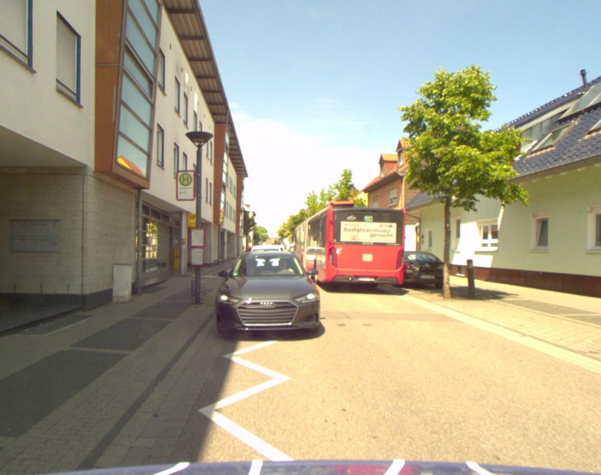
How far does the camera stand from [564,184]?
15.2 metres

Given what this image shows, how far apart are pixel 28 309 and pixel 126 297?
2289 millimetres

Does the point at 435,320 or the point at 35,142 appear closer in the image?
the point at 35,142

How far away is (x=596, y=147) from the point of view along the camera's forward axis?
1324 cm

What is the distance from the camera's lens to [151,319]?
8830 millimetres

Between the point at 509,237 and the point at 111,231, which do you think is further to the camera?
the point at 509,237

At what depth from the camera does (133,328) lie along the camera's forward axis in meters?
7.90

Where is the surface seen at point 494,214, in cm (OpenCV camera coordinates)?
(821, -96, 1932)

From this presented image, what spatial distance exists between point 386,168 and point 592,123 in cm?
2302

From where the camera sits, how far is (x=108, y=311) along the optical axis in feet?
31.3

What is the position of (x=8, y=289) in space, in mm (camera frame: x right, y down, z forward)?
(-6579, 1167, 8644)

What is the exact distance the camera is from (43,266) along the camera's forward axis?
8.47 meters

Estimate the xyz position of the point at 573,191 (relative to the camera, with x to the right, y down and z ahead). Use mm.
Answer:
(8702, -1442, 14730)

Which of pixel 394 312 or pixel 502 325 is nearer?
pixel 502 325

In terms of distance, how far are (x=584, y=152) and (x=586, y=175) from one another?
99cm

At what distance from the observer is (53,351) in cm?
585

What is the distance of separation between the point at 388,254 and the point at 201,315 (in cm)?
621

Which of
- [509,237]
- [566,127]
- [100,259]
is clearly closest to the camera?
[100,259]

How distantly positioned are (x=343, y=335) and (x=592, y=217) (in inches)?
415

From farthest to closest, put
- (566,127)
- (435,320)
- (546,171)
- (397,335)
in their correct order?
(566,127) > (546,171) > (435,320) > (397,335)

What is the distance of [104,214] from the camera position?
31.5 ft

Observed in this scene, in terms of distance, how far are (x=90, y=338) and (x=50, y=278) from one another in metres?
2.54

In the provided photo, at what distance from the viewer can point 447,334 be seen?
8326mm
